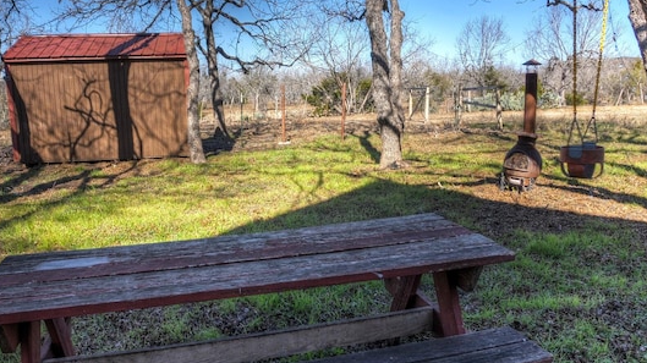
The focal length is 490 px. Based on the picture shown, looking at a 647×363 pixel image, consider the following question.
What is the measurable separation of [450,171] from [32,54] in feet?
31.7

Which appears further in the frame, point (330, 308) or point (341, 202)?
point (341, 202)

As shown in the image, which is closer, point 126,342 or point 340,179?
point 126,342

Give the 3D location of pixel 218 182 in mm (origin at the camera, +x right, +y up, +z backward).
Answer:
(-1879, -23, -8724)

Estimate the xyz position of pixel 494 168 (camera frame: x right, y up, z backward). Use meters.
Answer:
(3.17, 0.25, -9.23)

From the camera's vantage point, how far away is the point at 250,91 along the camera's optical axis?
3220 cm

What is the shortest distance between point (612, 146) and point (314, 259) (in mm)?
12112

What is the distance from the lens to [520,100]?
1174 inches

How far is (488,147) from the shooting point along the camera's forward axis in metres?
12.2

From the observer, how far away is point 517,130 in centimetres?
1606

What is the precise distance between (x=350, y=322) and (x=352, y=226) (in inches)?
20.8

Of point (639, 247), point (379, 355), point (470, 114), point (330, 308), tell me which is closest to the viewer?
point (379, 355)

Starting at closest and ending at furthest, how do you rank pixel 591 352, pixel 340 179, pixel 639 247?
pixel 591 352
pixel 639 247
pixel 340 179

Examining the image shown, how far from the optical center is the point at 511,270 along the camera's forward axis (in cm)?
436

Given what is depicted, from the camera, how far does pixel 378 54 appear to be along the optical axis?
9727 millimetres

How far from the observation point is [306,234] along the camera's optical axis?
2.65m

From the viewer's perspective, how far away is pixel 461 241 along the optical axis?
8.01 ft

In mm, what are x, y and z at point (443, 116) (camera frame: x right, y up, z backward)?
(5762, 3117, -23979)

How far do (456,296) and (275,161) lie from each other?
28.1 feet

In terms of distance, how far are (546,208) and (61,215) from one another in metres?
6.25

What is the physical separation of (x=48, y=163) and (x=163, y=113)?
299 centimetres

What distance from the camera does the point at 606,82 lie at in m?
37.1

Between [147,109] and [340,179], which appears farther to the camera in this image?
[147,109]
